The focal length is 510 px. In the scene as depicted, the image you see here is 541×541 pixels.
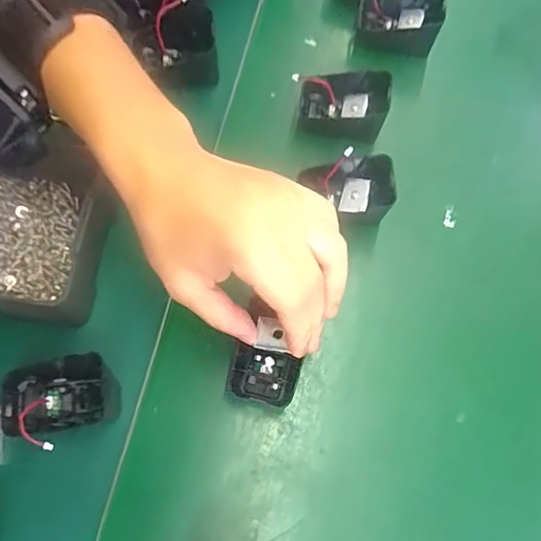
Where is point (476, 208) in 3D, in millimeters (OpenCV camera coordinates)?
(171, -47, 441)

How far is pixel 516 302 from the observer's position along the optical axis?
408mm

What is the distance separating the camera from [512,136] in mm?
464

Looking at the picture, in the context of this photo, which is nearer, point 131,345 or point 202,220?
point 202,220

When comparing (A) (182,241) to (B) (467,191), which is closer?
(A) (182,241)

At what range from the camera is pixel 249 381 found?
0.337m

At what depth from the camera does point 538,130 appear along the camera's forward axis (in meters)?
0.466

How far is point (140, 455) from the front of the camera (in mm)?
321

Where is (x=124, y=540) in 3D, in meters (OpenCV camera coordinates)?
(-0.094, 0.174, 0.301)

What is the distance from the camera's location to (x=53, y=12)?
0.282 meters

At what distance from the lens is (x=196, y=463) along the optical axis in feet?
1.053

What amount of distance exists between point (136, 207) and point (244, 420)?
0.515 ft

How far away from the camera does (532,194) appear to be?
44.7 centimetres

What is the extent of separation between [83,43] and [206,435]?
0.776 ft

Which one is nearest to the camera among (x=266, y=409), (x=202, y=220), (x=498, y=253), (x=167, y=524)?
(x=202, y=220)

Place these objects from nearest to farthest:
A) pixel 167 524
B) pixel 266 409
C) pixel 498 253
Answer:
pixel 167 524, pixel 266 409, pixel 498 253

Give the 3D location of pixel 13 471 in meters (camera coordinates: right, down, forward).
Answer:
(-0.166, 0.131, 0.310)

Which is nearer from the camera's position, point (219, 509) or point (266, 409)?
point (219, 509)

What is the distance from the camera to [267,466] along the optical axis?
12.66 inches

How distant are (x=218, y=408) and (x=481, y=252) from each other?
0.817ft

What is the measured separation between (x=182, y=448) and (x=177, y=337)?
0.078 m

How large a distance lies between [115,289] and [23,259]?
6.3cm
